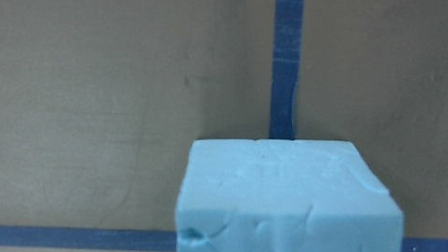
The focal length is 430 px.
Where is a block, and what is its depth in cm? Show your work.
Location: (290, 228)
Opposite edges: (177, 239), (401, 239)
Size in pixels = 401 - 177 = 224 px
Physical size ~ 5.8 cm
Distance from the camera = focal length * physical size / size in pixels = 430 * 5.8 / 224 = 11.1 cm
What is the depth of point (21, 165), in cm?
17.0
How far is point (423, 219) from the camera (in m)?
0.175
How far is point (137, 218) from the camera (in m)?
0.175
